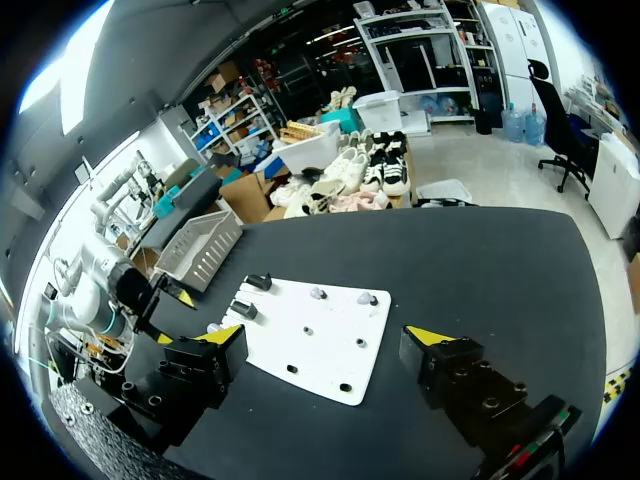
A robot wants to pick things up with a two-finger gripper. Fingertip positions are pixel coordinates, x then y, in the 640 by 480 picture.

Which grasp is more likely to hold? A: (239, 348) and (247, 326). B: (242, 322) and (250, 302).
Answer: B

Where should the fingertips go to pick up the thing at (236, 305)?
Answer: [[242, 329], [254, 296]]

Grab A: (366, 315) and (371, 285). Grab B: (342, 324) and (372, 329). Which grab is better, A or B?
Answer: A

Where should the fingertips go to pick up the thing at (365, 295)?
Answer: [[366, 312], [369, 287]]

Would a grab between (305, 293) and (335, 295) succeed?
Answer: Yes

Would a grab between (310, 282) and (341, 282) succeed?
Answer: No

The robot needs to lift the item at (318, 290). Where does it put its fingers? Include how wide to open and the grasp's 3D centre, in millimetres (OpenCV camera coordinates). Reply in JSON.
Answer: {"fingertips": [[316, 304], [323, 284]], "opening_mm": 35, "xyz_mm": [-8, 67, 318]}

